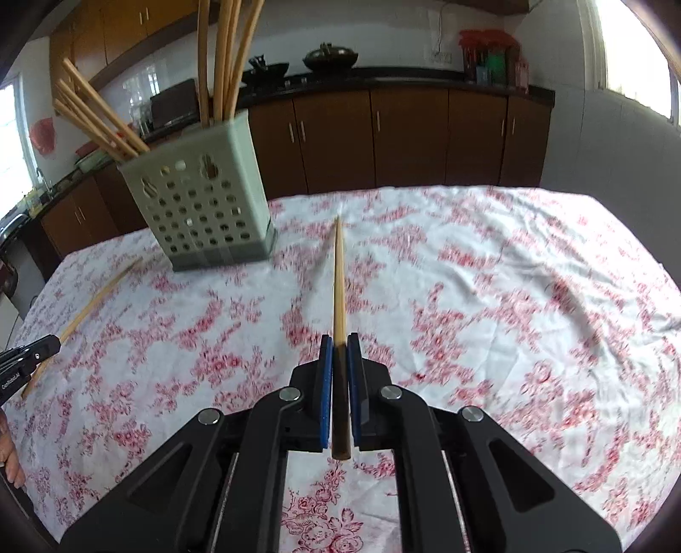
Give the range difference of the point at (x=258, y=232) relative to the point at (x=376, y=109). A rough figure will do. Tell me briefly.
Roughly -34 in.

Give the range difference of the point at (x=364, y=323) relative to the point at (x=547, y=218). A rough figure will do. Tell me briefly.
Roughly -3 in.

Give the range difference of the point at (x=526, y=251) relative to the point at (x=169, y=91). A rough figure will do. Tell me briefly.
Roughly -40 in.

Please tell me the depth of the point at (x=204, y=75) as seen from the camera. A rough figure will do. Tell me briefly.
It's about 5 in away.

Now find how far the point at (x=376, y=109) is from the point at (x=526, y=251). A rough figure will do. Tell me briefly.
~47 in

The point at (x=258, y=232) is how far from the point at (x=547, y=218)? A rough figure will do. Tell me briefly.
Around 15 in, point to point.

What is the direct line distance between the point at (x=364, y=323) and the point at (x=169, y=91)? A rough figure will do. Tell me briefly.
Best guess: 86 in.

